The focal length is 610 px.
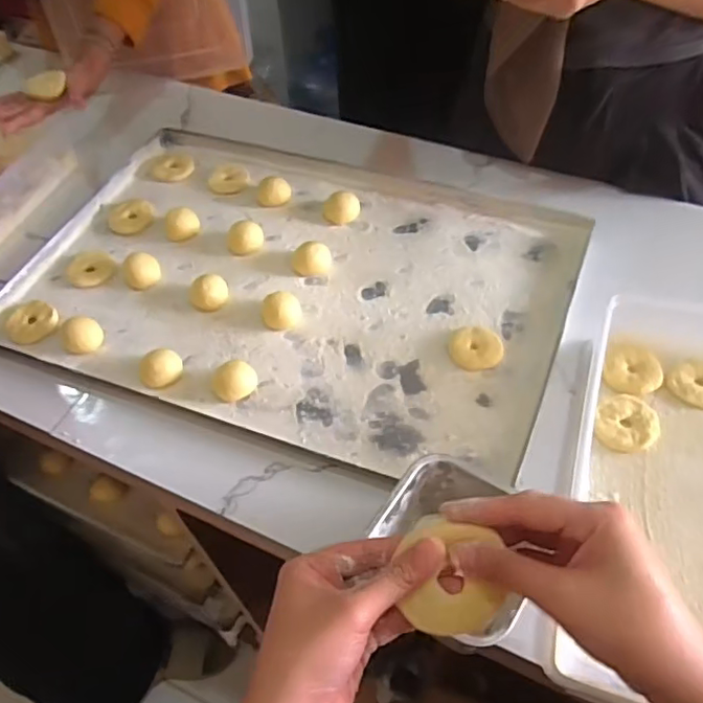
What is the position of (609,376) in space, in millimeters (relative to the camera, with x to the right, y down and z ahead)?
(254, 26, 601)

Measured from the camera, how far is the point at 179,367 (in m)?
0.637

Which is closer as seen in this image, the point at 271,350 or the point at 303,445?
the point at 303,445

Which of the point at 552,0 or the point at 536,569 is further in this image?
the point at 552,0

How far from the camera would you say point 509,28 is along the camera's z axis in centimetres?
70.2

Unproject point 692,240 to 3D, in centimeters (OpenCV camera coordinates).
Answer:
(39.8, -12.6, 73.0)

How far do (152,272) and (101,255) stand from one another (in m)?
0.081

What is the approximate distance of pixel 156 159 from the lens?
0.862 m

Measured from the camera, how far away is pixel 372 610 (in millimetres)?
294

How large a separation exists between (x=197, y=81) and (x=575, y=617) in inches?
40.53

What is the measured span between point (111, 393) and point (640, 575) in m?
0.527

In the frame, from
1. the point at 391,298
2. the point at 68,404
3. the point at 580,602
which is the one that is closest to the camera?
the point at 580,602

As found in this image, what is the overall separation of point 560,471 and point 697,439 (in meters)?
0.127

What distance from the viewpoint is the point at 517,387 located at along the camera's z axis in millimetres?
609

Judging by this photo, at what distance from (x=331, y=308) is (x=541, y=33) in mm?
363

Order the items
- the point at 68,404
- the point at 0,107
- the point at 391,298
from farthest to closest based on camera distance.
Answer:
1. the point at 0,107
2. the point at 391,298
3. the point at 68,404

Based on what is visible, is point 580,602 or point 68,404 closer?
point 580,602

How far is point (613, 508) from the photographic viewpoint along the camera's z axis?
29.2 centimetres

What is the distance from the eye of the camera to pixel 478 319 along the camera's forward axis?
0.667m

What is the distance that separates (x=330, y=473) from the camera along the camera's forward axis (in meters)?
0.566

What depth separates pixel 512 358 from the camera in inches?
25.04

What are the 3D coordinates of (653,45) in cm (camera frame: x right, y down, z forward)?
(32.1, -32.0, 68.7)

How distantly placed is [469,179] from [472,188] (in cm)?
2.5
